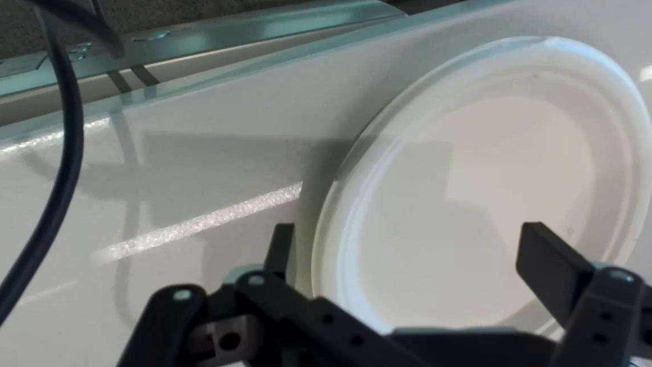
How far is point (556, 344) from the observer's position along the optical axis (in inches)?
3.49

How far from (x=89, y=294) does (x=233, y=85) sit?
5.02 inches

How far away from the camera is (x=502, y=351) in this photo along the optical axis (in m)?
0.089

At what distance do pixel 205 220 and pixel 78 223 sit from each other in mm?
56

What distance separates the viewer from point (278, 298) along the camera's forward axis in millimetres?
106

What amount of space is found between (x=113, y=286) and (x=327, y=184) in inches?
4.73

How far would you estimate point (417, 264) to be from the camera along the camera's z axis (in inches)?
10.05

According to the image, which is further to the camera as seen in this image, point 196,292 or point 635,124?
point 635,124

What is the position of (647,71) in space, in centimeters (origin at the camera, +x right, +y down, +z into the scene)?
(19.6, -6.8, 25.2)

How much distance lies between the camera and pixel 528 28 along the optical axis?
219mm

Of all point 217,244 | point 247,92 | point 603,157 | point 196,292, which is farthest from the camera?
point 603,157

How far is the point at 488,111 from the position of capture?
228mm

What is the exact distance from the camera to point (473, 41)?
212 mm

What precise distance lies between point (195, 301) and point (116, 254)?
12.1cm

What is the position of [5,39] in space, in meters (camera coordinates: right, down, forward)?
(-0.666, -0.298, 0.873)

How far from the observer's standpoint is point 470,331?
9.6 centimetres

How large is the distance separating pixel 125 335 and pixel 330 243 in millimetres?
120

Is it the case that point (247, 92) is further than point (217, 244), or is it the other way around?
point (217, 244)

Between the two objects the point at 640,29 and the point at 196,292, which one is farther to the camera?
the point at 640,29

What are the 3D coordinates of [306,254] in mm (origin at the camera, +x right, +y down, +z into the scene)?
(-11, 40, 231)

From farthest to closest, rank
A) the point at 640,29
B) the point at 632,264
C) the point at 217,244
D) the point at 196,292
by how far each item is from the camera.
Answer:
the point at 632,264 > the point at 640,29 > the point at 217,244 > the point at 196,292

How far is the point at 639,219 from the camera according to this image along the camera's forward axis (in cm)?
27.7

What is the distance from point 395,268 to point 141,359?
0.604 ft
